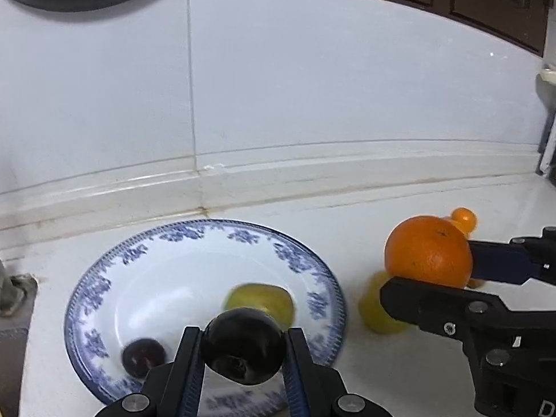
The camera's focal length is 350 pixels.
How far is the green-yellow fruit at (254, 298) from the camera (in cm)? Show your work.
Physical size ≈ 4.4 cm
Edge pixels: (231, 291), (294, 312)
Apparent size = √((294 − 231)² + (312 − 291)²) = 66 px
Distance from the camera = focal length × physical size ÷ apparent size = 350 × 4.4 ÷ 66 = 23.3 cm
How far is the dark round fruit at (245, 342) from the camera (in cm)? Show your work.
Physical size ≈ 2.5 cm
Edge pixels: (230, 378), (259, 310)
Apparent size = √((259 − 230)² + (378 − 310)²) = 74 px
Distance from the camera = focal length × physical size ÷ apparent size = 350 × 2.5 ÷ 74 = 11.8 cm
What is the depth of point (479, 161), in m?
0.47
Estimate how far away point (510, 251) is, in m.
0.12
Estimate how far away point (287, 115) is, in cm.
36.4
